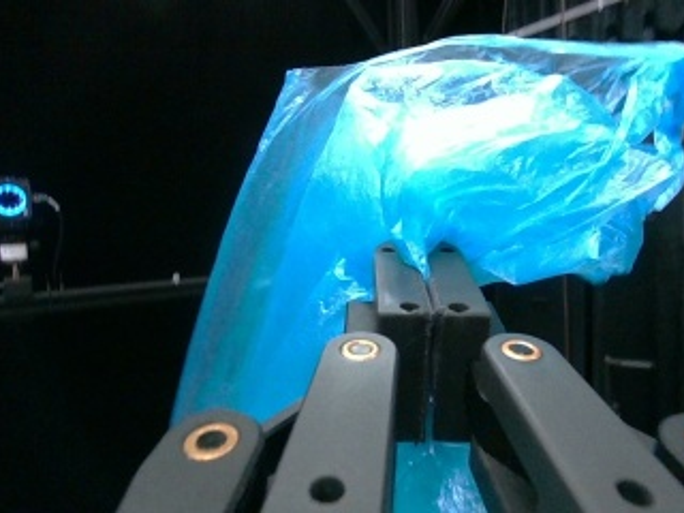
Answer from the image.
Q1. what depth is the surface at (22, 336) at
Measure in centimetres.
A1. The camera is 94 cm from the surface at (22, 336).

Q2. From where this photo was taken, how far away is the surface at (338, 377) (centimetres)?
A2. 7 cm, roughly.

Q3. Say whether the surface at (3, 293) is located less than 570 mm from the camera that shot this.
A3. No

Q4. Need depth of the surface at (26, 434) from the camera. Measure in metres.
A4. About 0.96 m.

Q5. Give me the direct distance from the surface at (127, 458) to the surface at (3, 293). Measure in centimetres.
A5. Close to 45 cm.

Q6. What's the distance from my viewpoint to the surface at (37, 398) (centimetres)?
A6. Looks like 96 cm.

